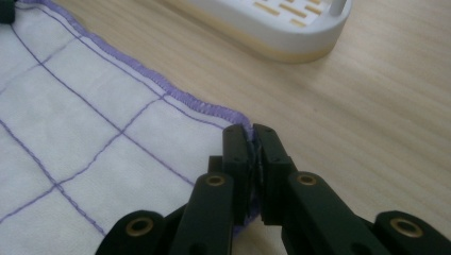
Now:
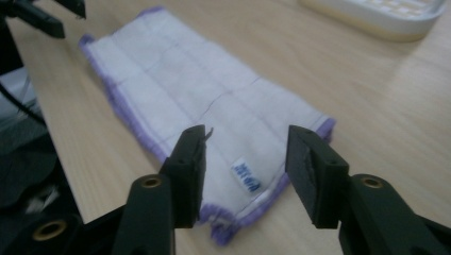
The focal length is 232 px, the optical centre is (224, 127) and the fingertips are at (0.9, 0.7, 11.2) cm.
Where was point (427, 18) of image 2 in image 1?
[326, 27]
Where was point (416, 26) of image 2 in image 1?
[311, 40]
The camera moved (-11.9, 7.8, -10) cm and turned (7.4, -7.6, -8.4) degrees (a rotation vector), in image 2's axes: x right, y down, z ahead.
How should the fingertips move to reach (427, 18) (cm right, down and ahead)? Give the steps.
Match in image 1: (326, 27)
Lens distortion: small
Corrected for the turn = (326, 27) rotated by (-7.4, 7.6, 8.4) degrees = (372, 73)
Disparity in x = 372 - 427 = -55 px
Pixels from centre = 372 - 224 = 148 px
Depth = (focal length * move right - pixels from centre * move ahead) / disparity = (232 * (-11.9) - 148 * (-10)) / (-55) = (-2760.8 - (-1480)) / (-55) = -1280.8 / (-55) = 23.3 cm
Right of the camera = (x - centre x) * depth / focal length = (427 - 224) * 23.3 / 232 = 20.4 cm
Down from the camera = (y - centre y) * depth / focal length = (18 - 127) * 23.3 / 232 = -10.9 cm
From the fingertips = (right, down, depth) - fingertips = (20.4, -10.9, 23.3) - (0.9, 0.7, 11.2) = (19.5, -11.6, 12.1) cm
Would the fingertips close on that exact spot? no
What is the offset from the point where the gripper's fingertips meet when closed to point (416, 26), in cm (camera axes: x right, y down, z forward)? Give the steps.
Match in image 1: (311, 40)
Lens distortion: small
Corrected for the turn = (311, 40) rotated by (-7.4, 7.6, 8.4) degrees = (354, 84)
Disparity in x = 354 - 416 = -62 px
Pixels from centre = 354 - 224 = 130 px
Depth = (focal length * move right - pixels from centre * move ahead) / disparity = (232 * (-11.9) - 130 * (-10)) / (-62) = (-2760.8 - (-1300)) / (-62) = -1460.8 / (-62) = 23.6 cm
Right of the camera ≈ 19.7 cm
Down from the camera ≈ -10.4 cm
From the fingertips = (right, down, depth) - fingertips = (19.7, -10.4, 23.6) - (0.9, 0.7, 11.2) = (18.8, -11.1, 12.4) cm
Would the fingertips close on that exact spot? no
